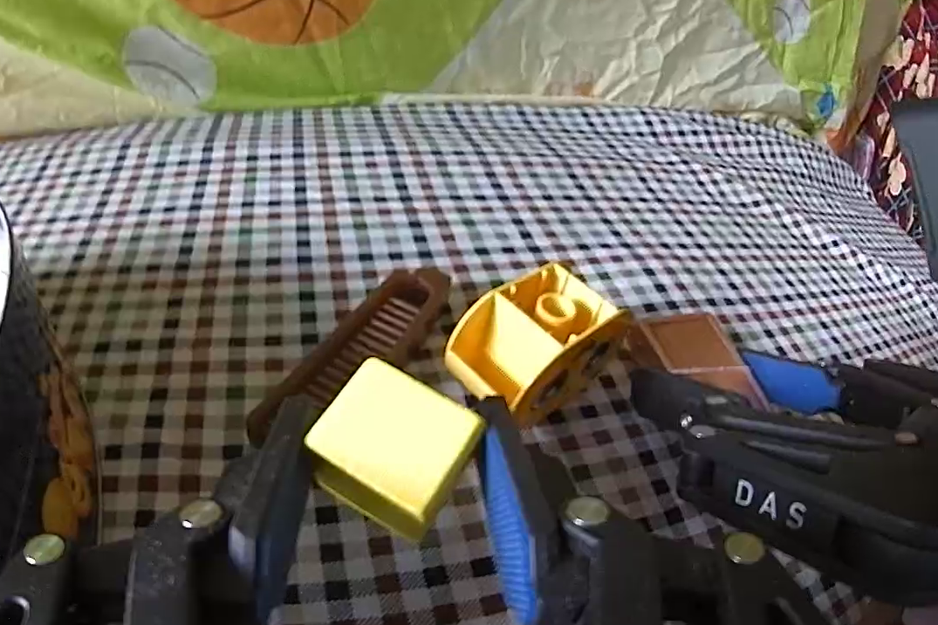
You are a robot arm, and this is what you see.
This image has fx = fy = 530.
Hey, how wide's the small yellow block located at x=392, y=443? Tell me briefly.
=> My estimate is 3.0 cm.
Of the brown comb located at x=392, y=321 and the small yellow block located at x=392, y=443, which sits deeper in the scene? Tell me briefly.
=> Probably the brown comb.
